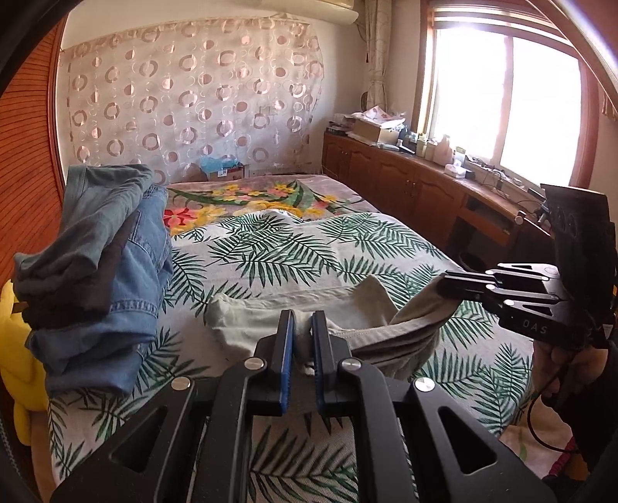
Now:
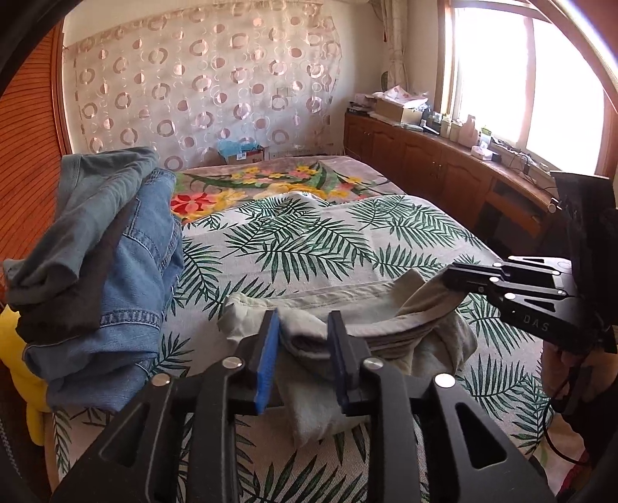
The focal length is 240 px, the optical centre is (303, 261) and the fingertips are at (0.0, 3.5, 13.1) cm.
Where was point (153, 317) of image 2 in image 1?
[152, 308]
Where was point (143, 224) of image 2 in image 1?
[144, 232]
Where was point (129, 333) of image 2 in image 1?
[134, 318]
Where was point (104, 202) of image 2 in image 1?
[117, 210]
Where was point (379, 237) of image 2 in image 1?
[345, 249]
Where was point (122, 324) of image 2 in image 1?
[128, 311]
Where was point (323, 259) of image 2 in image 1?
[294, 268]
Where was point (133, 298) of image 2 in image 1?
[137, 291]
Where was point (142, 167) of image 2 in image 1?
[143, 183]
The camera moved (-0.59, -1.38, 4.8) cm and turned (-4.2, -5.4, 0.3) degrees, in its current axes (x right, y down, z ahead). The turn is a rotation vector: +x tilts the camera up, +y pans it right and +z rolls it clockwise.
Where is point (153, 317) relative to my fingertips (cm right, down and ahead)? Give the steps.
In image 1: (152, 308)
Lens distortion: too large to triangulate
Depth ≈ 15.4 cm
Right of the camera ≈ -11.5 cm
Down from the camera ≈ 4.3 cm
From the fingertips = (right, down, depth) − fingertips = (-11.5, 4.3, 15.4) − (0.0, 3.5, 13.1) = (-11.5, 0.8, 2.3) cm
If I closed now, would that point be between the fingertips? no
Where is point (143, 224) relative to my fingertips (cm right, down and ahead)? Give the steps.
In image 1: (144, 232)
Lens distortion: too large to triangulate
Depth ≈ 18.5 cm
Right of the camera ≈ -14.9 cm
Down from the camera ≈ -3.4 cm
From the fingertips = (right, down, depth) − fingertips = (-14.9, -3.4, 18.5) − (0.0, 3.5, 13.1) = (-14.9, -6.9, 5.4) cm
If I closed now, would that point be between the fingertips? no
